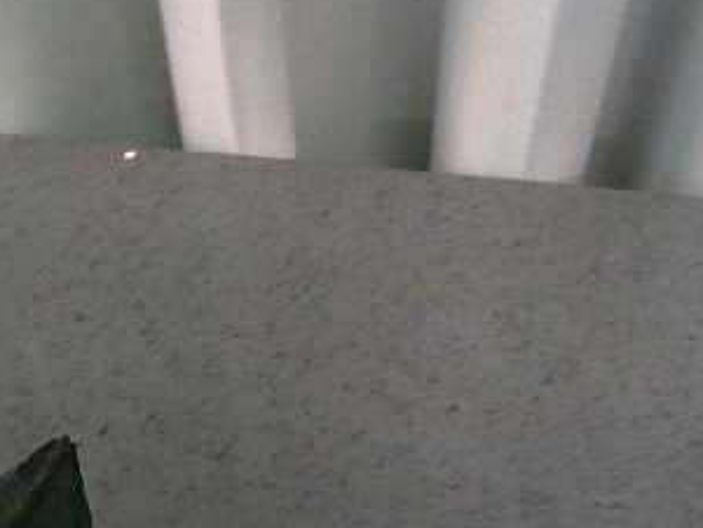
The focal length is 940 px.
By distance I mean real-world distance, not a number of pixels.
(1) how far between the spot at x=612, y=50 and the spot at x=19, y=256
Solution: They're about 26.1 cm apart.
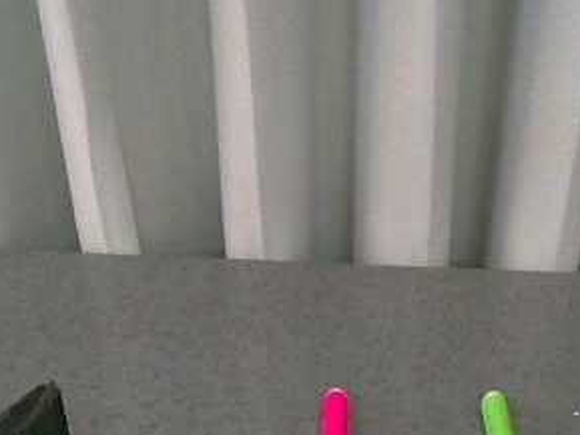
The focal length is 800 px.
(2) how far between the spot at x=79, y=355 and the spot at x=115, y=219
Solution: They're about 14.0 cm apart.
